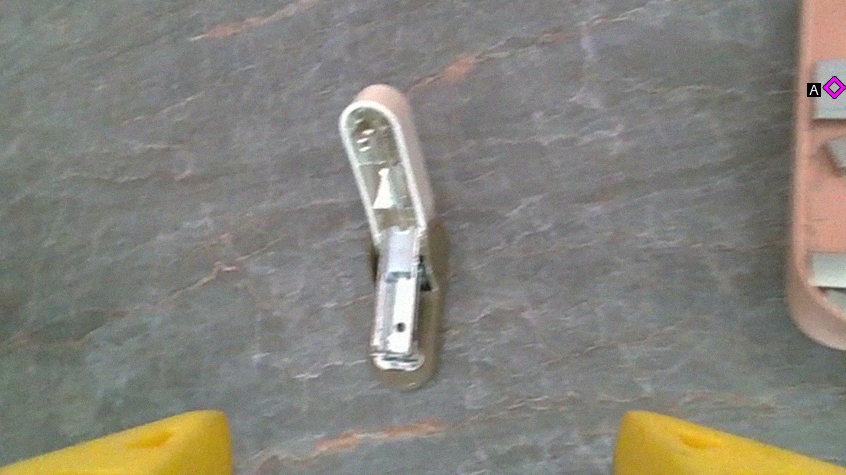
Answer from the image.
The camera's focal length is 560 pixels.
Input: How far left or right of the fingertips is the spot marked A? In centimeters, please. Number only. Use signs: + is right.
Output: +15.3
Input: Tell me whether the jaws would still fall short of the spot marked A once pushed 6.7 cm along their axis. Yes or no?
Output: Yes.
